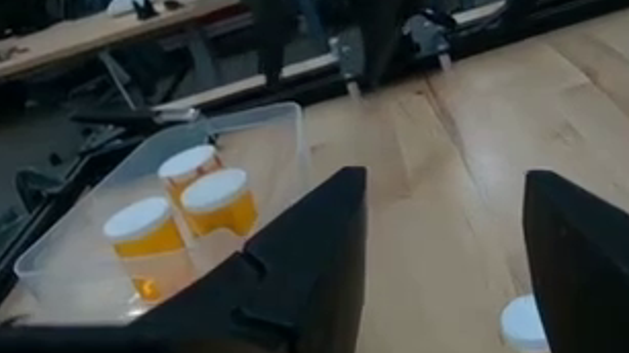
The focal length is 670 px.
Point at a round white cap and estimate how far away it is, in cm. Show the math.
Position in the image: (222, 185)
Edge pixels: (183, 206), (247, 174)
Size in the image = √((247 − 183)² + (206 − 174)²) = 72 px
Physical size ≈ 4.6 cm
Distance = focal length × physical size / size in the image = 670 × 4.6 / 72 = 42.8 cm
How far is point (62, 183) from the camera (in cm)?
68.3
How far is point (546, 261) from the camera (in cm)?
9.3
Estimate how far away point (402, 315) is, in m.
0.388
